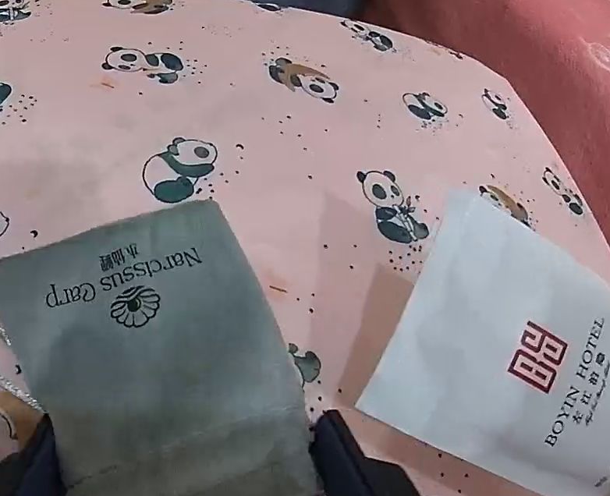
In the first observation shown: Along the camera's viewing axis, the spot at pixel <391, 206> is 19.5cm out.
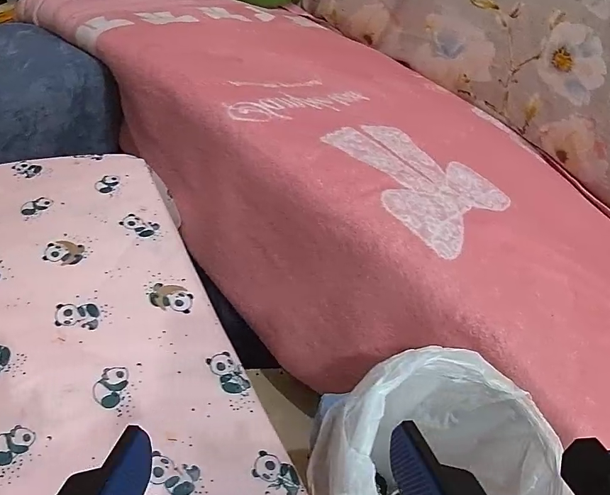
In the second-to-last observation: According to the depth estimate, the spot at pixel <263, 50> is 22.9cm from the camera.
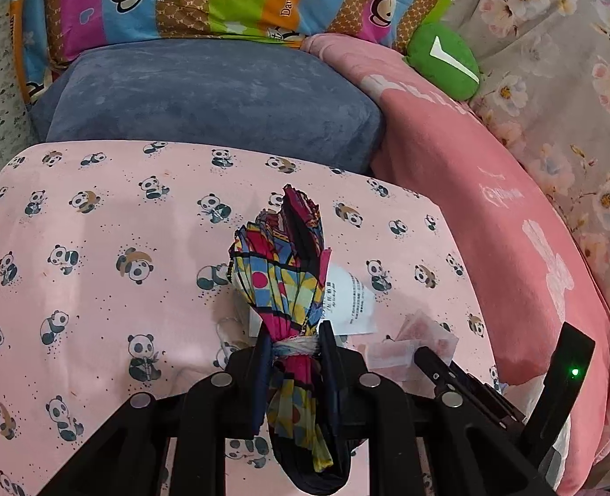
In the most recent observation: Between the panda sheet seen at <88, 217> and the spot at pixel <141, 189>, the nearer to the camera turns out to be the panda sheet seen at <88, 217>.
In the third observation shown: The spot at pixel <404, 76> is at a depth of 69.2cm.
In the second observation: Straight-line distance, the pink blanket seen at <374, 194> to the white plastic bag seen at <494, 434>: 28.0cm.
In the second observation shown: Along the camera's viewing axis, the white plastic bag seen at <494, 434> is 38.7cm out.
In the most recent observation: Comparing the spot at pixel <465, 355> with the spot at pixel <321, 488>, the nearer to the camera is the spot at pixel <321, 488>.
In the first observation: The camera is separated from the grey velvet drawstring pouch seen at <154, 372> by 11.2cm.
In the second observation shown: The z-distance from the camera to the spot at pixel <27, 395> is 23.0cm.
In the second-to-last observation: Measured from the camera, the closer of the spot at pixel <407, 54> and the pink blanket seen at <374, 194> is the pink blanket seen at <374, 194>.
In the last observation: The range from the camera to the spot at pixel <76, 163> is 22.4cm.
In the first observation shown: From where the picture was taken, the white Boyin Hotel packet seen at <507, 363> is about 11.7cm away.
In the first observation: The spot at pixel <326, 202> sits 18.2cm from the camera.
